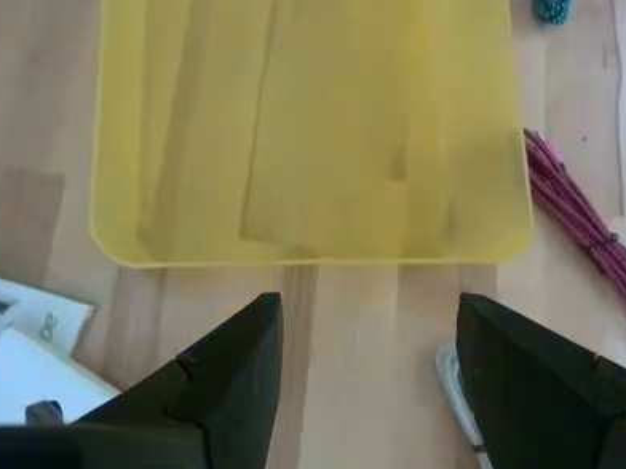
### Does the bin at <309, 99> sit beyond the 0.4 metres mark from the camera?
no

### Please identify which of the point at <542, 398> and the point at <304, 209> is nearest the camera.
the point at <542, 398>

### how far apart the bin at <309, 99> and the point at <219, 286>
approx. 0.114 metres

### Report the point-to-point distance between the point at <133, 327> and the point at <320, 393>.
approx. 0.097 metres

### Could you estimate how far the point at <133, 327> is from the camera?
approx. 0.252 metres

